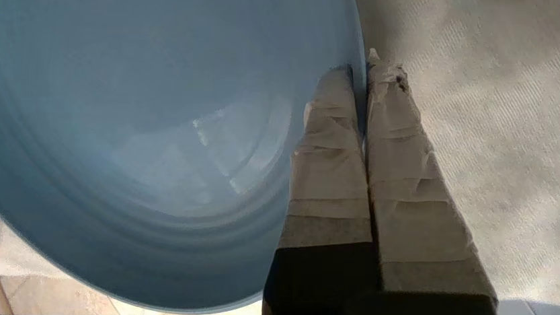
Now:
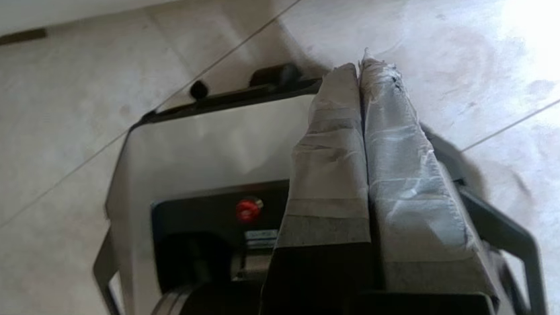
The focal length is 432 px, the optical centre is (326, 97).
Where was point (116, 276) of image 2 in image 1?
out of view
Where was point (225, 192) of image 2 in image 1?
out of view
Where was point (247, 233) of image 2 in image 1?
out of view
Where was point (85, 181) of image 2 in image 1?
hidden
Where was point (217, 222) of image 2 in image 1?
out of view
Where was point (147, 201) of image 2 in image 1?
out of view
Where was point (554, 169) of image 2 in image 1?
out of view
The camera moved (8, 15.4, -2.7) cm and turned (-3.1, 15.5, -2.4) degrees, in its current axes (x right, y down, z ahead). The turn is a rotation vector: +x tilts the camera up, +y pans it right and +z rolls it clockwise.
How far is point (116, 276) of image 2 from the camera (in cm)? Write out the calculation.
Same point in image 1: out of view, so can't triangulate
Depth by eye ≈ 60.6 cm
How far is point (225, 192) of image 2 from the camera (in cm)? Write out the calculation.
Same point in image 1: out of view, so can't triangulate
Depth by eye ≈ 51.9 cm
